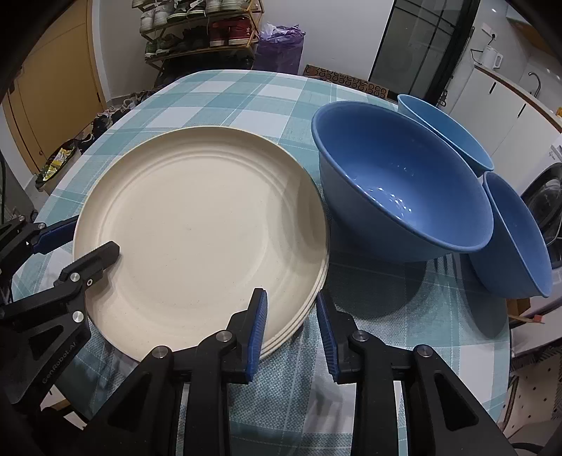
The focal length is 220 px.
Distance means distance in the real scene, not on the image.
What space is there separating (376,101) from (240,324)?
543 millimetres

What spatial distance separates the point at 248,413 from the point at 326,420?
0.05 metres

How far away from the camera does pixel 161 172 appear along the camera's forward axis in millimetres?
169

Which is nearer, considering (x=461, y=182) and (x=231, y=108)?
(x=461, y=182)

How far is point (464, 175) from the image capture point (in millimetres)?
152

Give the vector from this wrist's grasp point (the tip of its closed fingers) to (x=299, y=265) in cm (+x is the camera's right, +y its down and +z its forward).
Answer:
(0.4, -2.1, 1.4)

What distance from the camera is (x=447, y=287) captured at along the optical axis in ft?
0.58

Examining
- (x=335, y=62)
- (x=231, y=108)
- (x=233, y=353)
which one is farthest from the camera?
(x=335, y=62)

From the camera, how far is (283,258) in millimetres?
150

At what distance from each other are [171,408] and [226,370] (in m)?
0.03

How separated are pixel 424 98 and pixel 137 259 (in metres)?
2.22

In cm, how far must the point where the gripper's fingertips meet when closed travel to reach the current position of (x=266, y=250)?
4.5

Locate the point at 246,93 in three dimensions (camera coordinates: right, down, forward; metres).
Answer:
(-0.085, -0.283, 0.330)

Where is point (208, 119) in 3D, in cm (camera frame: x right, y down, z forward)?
(-12.3, -18.3, 26.6)

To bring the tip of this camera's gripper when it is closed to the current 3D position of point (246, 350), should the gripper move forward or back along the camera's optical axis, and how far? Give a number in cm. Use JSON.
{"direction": "back", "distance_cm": 5.8}

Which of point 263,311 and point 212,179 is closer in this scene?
point 263,311

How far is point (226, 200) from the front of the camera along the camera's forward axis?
17.2 centimetres

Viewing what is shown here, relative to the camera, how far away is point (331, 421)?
0.11m

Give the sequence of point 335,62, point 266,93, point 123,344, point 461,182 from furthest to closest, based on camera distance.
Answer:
point 335,62
point 266,93
point 461,182
point 123,344

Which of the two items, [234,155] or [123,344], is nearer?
[123,344]

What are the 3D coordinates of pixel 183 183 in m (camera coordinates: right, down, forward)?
(-0.097, -0.054, 0.172)

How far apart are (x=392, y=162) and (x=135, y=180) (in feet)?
0.87

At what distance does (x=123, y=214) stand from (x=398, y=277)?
0.25 m

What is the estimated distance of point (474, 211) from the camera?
0.13 m

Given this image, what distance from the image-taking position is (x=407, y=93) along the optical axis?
4.505 feet

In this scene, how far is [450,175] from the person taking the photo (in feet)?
0.55

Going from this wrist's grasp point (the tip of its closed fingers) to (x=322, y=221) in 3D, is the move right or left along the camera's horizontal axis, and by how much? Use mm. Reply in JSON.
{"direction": "right", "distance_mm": 20}
